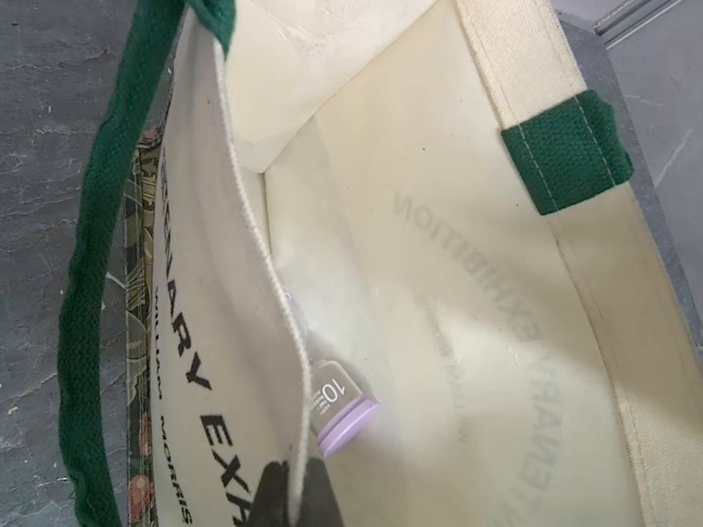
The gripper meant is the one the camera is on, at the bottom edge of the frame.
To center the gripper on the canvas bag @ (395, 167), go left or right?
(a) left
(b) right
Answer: b
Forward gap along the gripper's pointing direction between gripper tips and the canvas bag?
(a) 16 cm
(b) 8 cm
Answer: a
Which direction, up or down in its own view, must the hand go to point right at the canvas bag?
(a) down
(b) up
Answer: b
